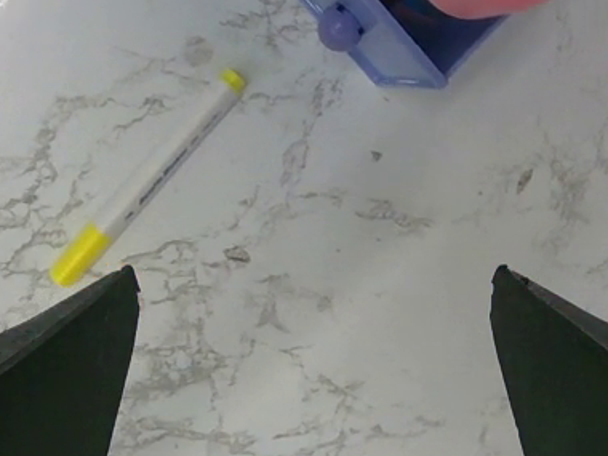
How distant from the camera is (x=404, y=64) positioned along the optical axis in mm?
237

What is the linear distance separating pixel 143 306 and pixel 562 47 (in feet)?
0.798

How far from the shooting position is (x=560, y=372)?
0.106 m

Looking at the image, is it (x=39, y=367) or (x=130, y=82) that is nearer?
(x=39, y=367)

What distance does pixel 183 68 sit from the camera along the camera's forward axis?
0.917 ft

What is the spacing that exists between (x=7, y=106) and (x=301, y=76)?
0.130 meters

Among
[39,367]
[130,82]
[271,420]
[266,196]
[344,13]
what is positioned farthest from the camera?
[271,420]

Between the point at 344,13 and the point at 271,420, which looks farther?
the point at 271,420

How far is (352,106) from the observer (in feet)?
0.972

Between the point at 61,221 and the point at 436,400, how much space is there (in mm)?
210

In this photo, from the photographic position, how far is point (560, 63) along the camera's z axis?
1.017ft

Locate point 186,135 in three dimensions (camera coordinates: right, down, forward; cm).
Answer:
(-5.3, -4.3, 28.6)

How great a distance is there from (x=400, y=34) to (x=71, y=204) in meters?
0.164

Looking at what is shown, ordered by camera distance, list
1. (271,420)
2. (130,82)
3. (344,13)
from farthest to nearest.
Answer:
(271,420), (130,82), (344,13)

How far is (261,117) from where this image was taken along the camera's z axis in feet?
0.952

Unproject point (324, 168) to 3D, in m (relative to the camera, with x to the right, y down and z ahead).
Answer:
(0.010, -0.029, 0.300)

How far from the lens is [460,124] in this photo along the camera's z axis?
1.009 ft

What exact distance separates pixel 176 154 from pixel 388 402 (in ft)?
0.551

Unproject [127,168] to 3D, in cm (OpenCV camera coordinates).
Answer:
(-8.0, -2.7, 28.4)

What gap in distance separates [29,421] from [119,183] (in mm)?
199

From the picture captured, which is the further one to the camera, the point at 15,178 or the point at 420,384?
the point at 420,384

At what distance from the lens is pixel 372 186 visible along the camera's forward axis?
30.6 cm

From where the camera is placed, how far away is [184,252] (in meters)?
0.297
